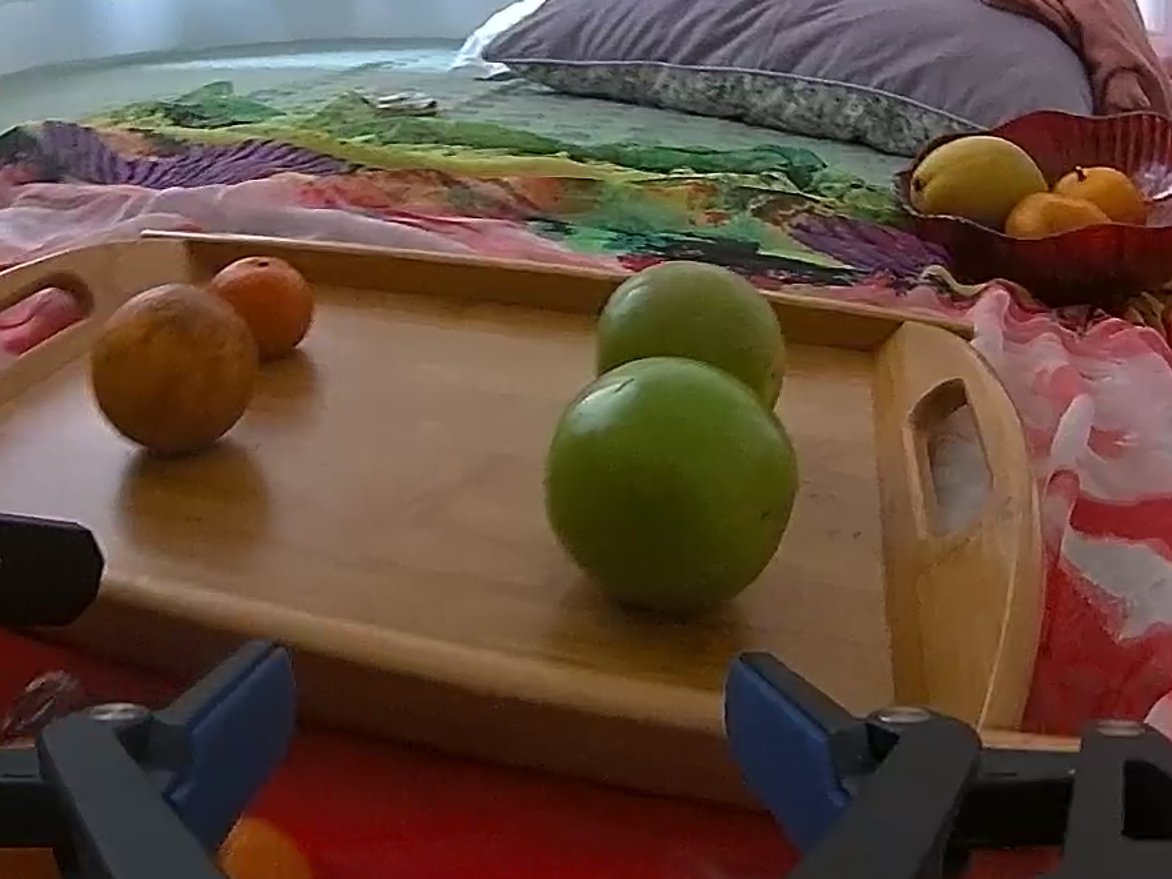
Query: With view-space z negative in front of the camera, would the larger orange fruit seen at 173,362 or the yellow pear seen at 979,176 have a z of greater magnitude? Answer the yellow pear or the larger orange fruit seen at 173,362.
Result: the yellow pear
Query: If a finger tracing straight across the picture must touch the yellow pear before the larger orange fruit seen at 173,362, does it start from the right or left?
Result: right
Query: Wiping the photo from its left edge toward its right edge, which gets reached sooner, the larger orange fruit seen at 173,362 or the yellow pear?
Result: the larger orange fruit
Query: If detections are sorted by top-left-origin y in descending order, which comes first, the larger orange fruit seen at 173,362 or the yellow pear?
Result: the larger orange fruit
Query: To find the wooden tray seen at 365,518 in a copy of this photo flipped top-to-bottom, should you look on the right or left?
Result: left
